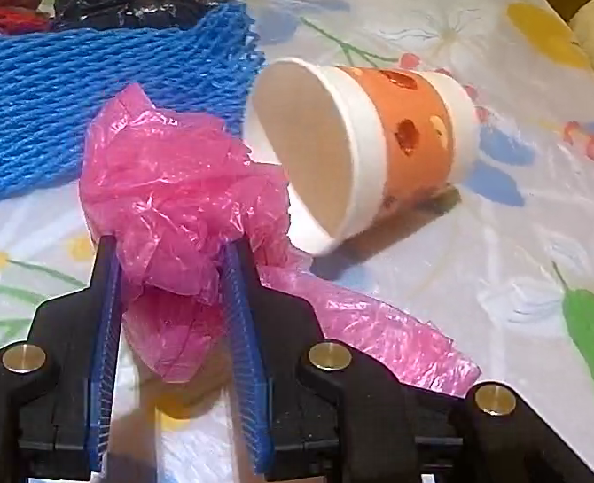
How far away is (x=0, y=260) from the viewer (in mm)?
189

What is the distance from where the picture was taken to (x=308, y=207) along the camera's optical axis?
0.211 m

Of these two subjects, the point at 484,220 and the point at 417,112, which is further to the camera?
the point at 484,220

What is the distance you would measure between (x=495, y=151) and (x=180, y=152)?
20.9 cm

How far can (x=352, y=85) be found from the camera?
7.25 inches

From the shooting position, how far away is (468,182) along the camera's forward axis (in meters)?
0.263

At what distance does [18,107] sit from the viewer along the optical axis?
20.4cm

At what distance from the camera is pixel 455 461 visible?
0.253 feet

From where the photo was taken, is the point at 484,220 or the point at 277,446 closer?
the point at 277,446

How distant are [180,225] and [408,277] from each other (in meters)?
0.130

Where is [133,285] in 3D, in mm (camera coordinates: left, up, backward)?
(34, -10, -112)

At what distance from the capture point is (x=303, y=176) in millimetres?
209

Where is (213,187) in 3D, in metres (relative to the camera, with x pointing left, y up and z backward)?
(0.019, 0.012, -0.120)

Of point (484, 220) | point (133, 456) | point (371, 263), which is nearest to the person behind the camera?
point (133, 456)

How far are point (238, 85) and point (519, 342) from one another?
0.175 m

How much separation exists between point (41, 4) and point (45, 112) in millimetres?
161

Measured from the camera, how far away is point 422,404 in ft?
0.273

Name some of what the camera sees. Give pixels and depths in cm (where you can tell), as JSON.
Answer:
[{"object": "table", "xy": [485, 323], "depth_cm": 21.1}, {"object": "crumpled pink plastic bag", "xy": [175, 189], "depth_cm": 11.5}, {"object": "blue foam net", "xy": [69, 93]}]
